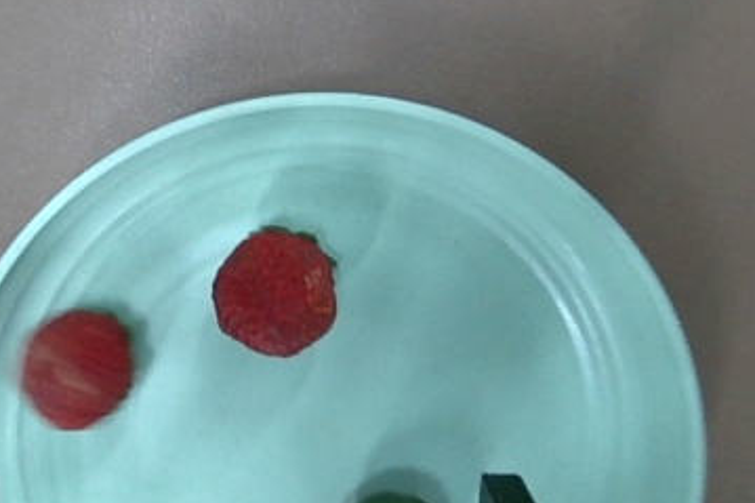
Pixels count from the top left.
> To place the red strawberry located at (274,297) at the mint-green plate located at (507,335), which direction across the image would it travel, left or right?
Right.
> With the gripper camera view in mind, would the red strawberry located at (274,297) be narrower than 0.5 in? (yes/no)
No.
